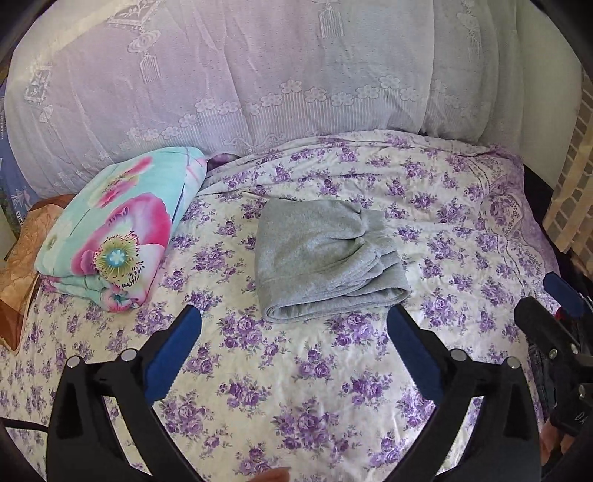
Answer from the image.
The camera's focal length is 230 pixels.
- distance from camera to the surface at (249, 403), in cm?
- 23.9cm
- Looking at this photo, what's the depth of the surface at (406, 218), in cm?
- 46.4cm
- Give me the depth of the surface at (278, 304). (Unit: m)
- 0.301m
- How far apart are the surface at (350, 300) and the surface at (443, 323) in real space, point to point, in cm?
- 16.9cm
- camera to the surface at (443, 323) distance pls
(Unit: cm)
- 30.0cm
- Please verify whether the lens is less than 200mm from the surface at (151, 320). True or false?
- False
